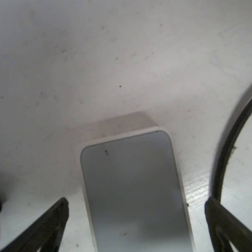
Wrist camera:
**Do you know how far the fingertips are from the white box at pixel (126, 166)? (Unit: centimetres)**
2.4 centimetres

